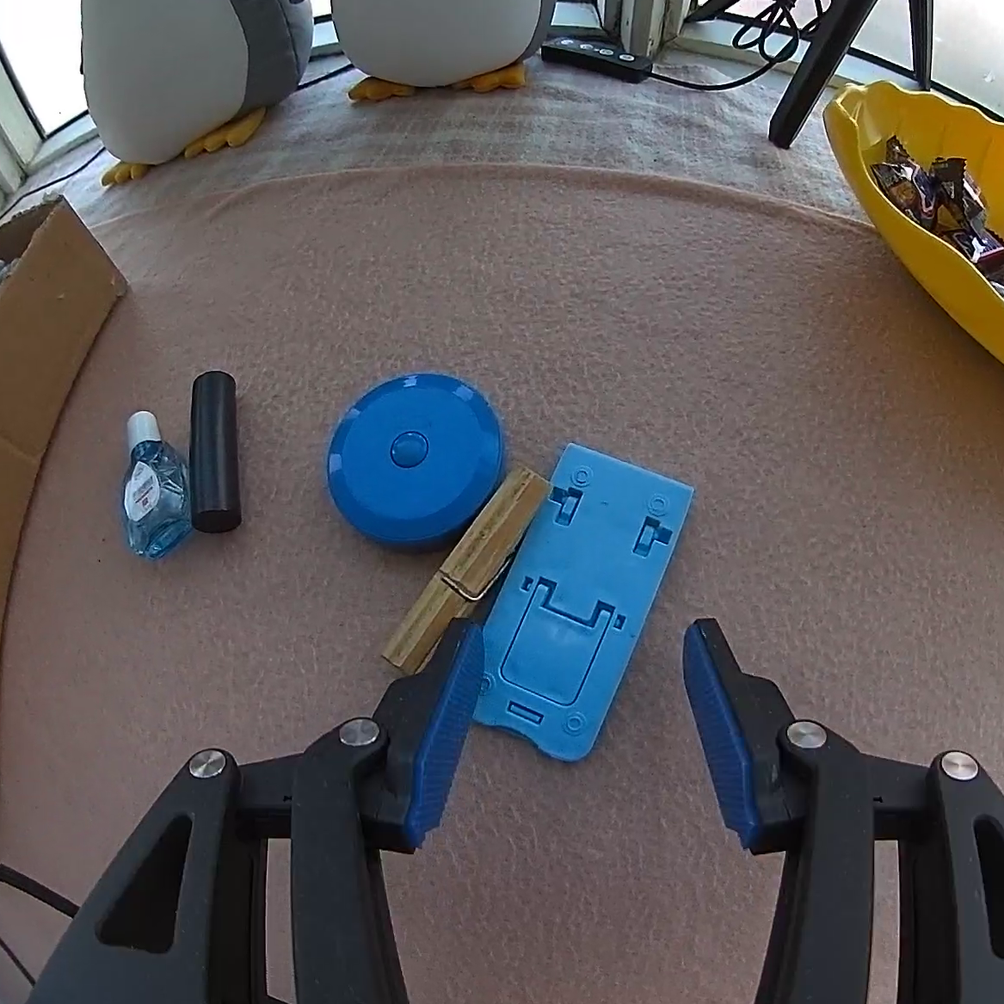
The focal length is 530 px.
Question: Imagine someone sliding the small blue bottle over to the blue round tape measure. Right or left, in the image?
Answer: Right

Question: To put the small blue bottle where the wooden clothespin is, should it go right or left in the photo?
Answer: Right

Question: The small blue bottle stays put; if you carried the flat blue phone stand at pixel <588, 587> there, would you move it right or left across the image?
Answer: Left

Question: In camera terms, the target is the small blue bottle at pixel <154, 501>: what left/right, up/down and forward/back move should the black cylinder at pixel <214, 453> make to get there?
Answer: Left by 0.7 inches; down by 0.6 inches; back by 0.4 inches

